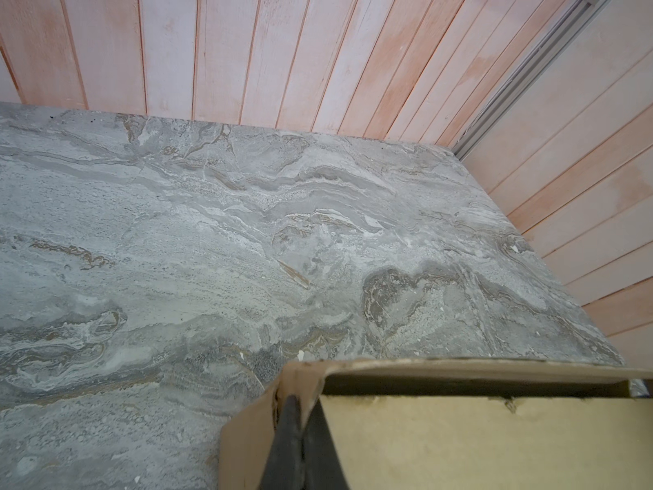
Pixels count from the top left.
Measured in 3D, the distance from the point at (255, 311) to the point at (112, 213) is 7 inches.
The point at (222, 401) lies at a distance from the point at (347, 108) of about 20 inches.
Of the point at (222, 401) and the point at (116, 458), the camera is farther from the point at (222, 401).
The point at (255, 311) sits 12 inches from the camera.
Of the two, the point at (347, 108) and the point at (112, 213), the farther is the point at (347, 108).
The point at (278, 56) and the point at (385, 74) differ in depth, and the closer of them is the point at (278, 56).
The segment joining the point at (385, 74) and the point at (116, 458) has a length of 25 inches.
